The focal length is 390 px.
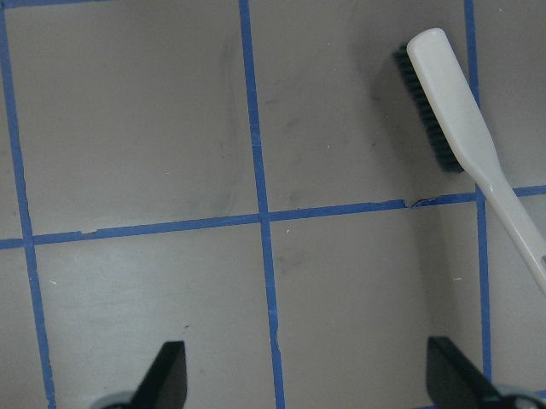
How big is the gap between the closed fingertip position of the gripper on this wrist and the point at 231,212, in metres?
0.268

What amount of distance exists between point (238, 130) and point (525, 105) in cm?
31.2

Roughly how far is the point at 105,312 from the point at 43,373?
0.312 feet

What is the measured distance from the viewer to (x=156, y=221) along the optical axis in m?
0.412

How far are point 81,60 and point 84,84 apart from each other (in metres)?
0.024

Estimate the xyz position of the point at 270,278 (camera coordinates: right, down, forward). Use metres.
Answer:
(-0.009, 0.082, 0.425)

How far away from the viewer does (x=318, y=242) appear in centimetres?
42.5

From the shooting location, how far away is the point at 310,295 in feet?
1.408

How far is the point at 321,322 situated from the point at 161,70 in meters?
0.315

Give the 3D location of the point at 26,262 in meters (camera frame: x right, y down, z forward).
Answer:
(-0.260, 0.063, 0.407)

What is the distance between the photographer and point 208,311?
424 millimetres

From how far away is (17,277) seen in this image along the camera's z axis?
1.337 ft

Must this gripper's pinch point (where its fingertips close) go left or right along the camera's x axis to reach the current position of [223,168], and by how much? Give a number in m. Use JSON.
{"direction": "left", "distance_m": 0.067}

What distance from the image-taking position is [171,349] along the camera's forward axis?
0.136 metres

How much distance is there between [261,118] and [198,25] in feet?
0.365

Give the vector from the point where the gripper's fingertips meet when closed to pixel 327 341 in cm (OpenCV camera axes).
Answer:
(4.3, 9.4, 27.5)

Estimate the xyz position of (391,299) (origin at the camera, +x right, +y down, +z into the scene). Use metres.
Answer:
(0.125, 0.108, 0.435)

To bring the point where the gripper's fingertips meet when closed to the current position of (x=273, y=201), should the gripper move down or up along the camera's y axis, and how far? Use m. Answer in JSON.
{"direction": "up", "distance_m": 0.060}

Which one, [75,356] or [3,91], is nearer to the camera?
[3,91]

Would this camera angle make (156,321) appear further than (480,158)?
Yes

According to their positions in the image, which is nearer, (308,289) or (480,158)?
(480,158)

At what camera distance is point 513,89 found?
0.424 m

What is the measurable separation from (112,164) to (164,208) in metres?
0.068

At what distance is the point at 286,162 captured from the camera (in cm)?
41.5

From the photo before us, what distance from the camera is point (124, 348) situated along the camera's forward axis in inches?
16.58
